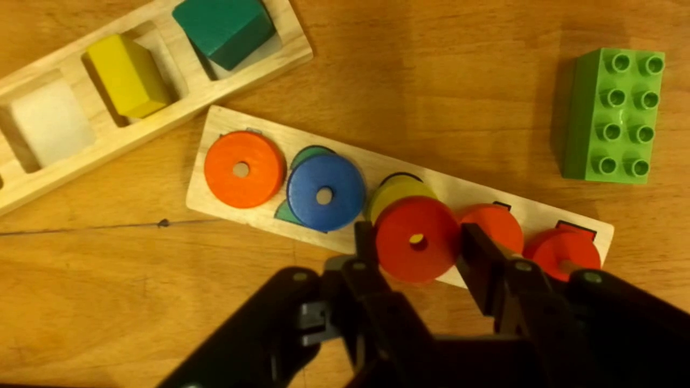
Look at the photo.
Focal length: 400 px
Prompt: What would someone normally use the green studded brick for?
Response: Building toy structures

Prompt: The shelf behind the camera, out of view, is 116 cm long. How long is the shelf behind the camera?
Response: 116 cm

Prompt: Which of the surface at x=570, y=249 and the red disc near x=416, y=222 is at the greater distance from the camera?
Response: the surface at x=570, y=249

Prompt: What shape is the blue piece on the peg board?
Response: It is a round disc with a hole in the middle.

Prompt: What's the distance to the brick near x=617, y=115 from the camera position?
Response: 19.1 centimeters

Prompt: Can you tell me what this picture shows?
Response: A black gripper holds a red disc over a wooden peg board with colourful discs, with other toy blocks nearby on a wooden surface.

